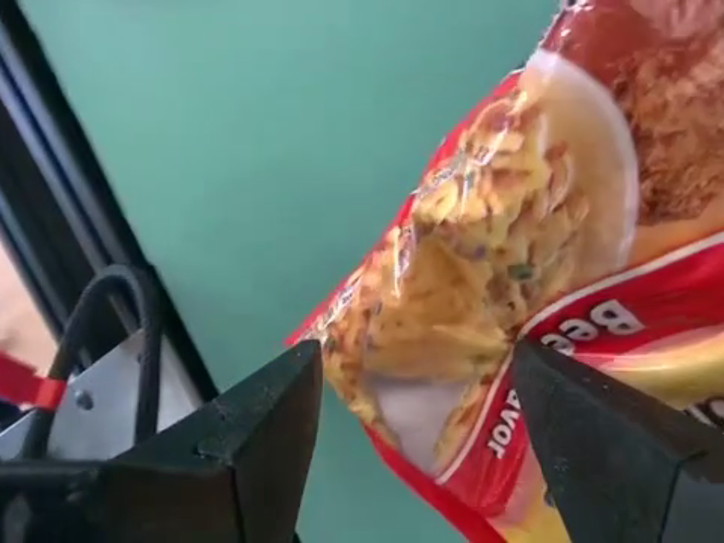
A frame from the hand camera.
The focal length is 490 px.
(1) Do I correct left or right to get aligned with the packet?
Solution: right
